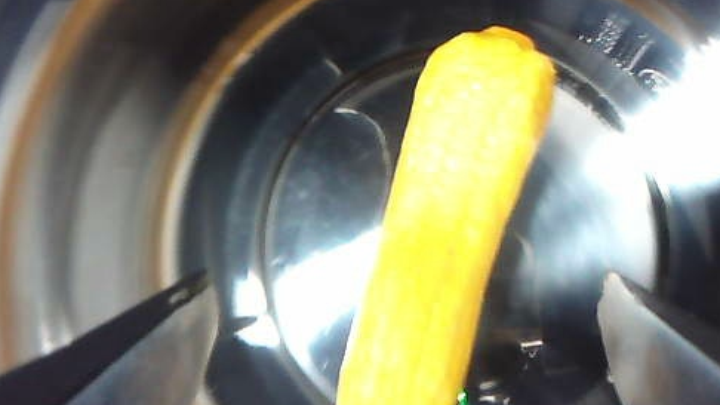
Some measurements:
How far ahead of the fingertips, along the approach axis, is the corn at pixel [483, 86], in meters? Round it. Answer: 0.06
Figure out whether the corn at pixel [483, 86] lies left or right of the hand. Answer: right
